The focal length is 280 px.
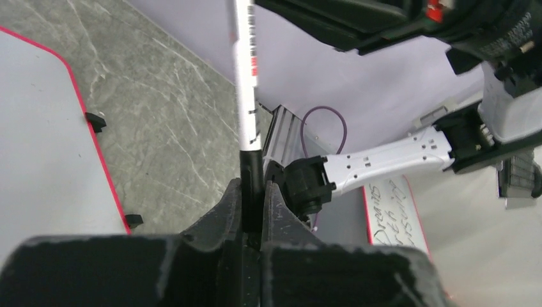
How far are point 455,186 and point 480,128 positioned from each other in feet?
2.756

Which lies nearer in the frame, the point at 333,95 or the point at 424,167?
the point at 424,167

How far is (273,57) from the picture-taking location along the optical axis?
2.083ft

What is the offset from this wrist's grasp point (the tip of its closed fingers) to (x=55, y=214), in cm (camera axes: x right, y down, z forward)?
(-20.6, 4.1, 12.1)

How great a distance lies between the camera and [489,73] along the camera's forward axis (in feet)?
0.928

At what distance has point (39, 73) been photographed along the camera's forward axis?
0.333 m

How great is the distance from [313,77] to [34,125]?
0.528m

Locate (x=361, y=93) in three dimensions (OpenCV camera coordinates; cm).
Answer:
(21.9, -14.8, 66.2)

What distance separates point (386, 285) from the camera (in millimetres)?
31

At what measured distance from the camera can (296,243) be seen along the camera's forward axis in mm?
73

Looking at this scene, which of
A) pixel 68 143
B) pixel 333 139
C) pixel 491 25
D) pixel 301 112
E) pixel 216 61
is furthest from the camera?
pixel 333 139

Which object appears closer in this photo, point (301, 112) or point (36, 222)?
point (36, 222)

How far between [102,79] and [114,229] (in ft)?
0.845

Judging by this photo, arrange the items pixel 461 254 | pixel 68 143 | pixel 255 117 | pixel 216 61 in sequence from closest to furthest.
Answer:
pixel 255 117 → pixel 68 143 → pixel 216 61 → pixel 461 254

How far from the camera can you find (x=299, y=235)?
80mm

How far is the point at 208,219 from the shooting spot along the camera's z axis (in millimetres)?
93

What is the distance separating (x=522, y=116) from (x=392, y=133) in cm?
40.9

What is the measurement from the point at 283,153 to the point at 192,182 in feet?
0.818

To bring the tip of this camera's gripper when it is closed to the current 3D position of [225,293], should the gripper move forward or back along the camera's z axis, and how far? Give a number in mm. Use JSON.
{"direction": "back", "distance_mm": 89}

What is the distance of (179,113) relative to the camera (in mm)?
514

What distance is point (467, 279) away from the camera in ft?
5.131

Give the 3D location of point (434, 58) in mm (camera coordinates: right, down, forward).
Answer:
(342, -202, 570)

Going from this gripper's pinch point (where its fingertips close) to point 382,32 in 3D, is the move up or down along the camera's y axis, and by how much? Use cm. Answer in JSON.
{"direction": "up", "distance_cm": 8.1}

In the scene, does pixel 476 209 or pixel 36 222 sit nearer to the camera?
pixel 36 222

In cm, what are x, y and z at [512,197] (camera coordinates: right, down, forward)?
(45.1, 7.9, 50.7)

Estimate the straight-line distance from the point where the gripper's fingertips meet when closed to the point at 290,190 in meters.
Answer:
0.305

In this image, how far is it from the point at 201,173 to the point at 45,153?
0.228 m
